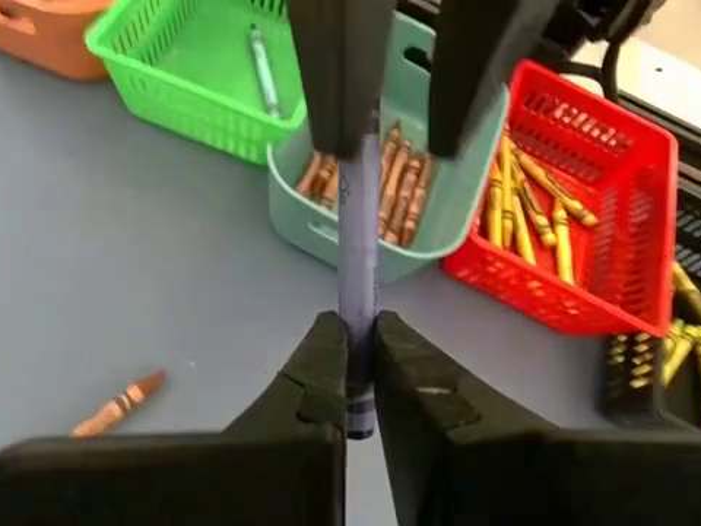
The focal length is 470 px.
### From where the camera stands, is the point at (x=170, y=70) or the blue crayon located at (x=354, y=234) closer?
The blue crayon located at (x=354, y=234).

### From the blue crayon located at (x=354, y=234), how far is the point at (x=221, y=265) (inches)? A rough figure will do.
7 inches.

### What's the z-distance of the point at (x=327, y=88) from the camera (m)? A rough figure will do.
0.08 metres.

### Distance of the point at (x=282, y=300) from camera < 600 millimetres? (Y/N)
Y.

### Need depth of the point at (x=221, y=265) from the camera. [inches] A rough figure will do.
10 inches.

